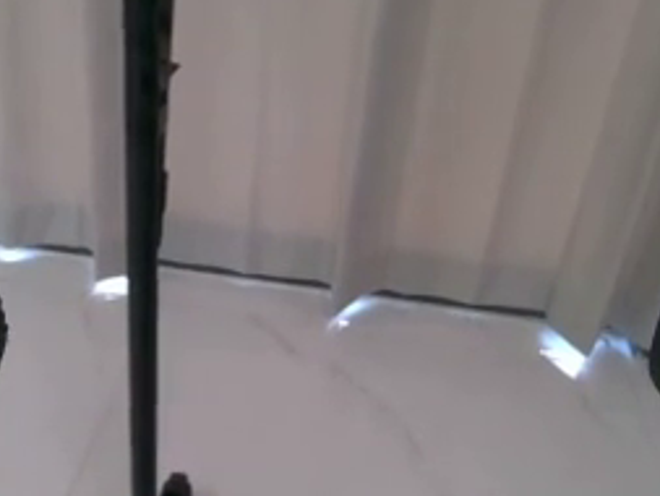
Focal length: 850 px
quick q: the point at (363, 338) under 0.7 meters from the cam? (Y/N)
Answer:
N
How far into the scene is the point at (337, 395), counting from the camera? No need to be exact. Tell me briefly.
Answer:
The depth is 1.3 meters.
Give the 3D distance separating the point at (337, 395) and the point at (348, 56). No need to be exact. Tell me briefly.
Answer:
My estimate is 0.5 meters.
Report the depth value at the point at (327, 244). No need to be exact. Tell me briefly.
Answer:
The camera is 1.5 meters from the point at (327, 244).
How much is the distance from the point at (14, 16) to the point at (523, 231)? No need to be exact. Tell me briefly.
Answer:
About 0.9 meters.
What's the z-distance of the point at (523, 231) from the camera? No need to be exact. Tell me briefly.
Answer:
It's roughly 1.5 meters from the lens.
